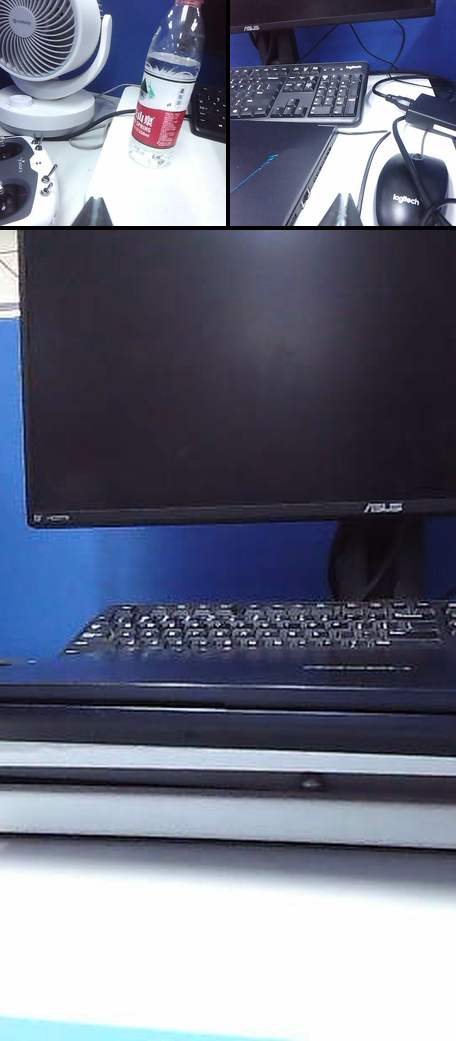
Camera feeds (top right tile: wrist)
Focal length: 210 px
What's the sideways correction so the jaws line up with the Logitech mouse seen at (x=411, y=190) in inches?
1.8 inches right
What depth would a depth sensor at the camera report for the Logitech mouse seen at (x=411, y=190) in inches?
~6.7 inches
